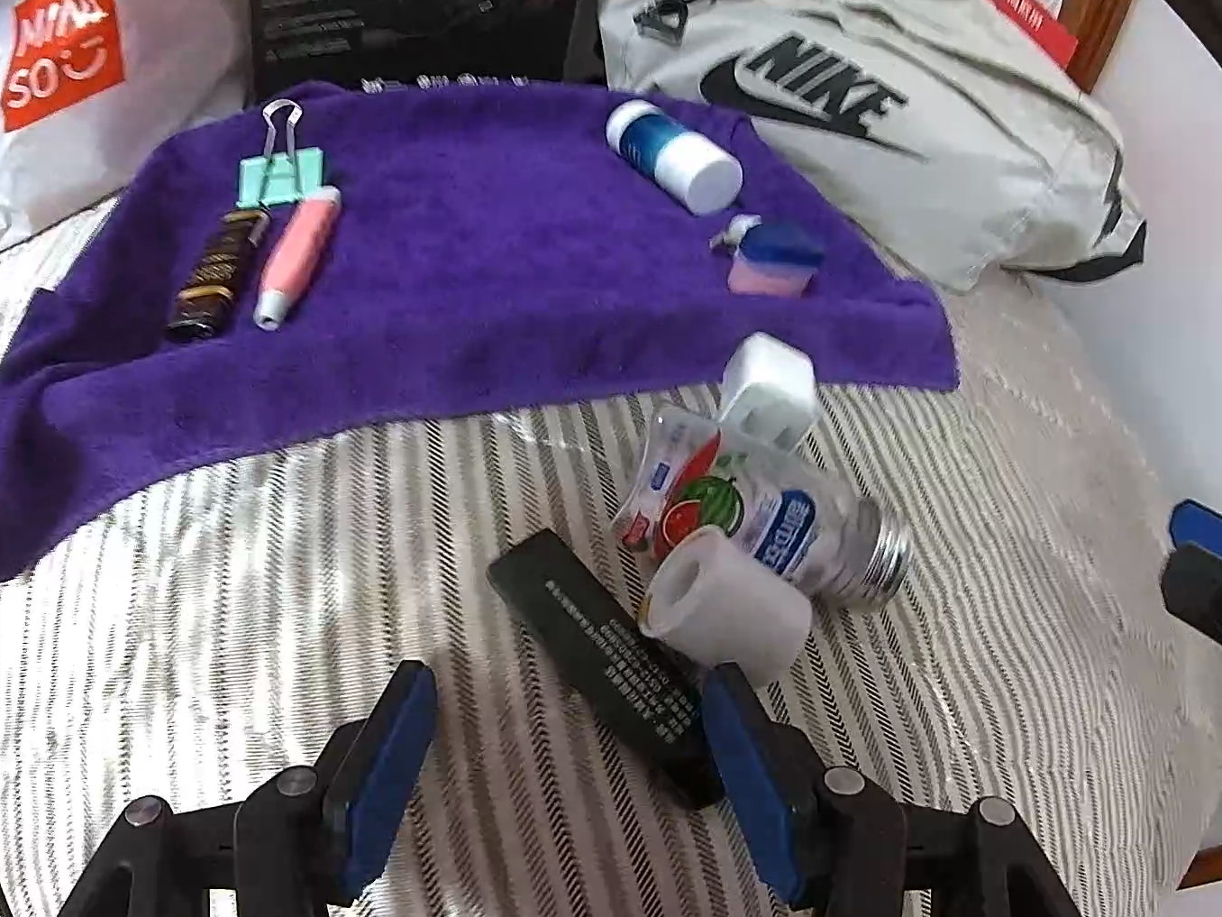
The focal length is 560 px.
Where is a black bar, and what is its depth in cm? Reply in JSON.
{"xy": [611, 650], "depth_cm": 12.6}
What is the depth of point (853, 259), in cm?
20.2
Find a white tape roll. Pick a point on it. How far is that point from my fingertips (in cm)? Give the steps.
Where the fingertips would meet: at (568, 676), depth ≈ 13.1 cm
White tape roll: at (726, 604), depth ≈ 11.2 cm
Forward = object depth − fingertip depth = 11.2 − 13.1 = -1.9 cm
Right of the fingertips ≈ 3.3 cm
Down from the fingertips ≈ -2.0 cm
Straight-line distance = √(forward² + right² + down²) = √((-1.9)² + 3.3² + (-2.0)²) = 4.3 cm
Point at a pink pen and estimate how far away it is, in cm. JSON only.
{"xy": [295, 252], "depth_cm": 16.9}
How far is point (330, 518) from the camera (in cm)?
14.2
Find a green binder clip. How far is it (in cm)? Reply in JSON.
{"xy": [279, 169], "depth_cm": 19.0}
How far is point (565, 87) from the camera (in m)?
0.24
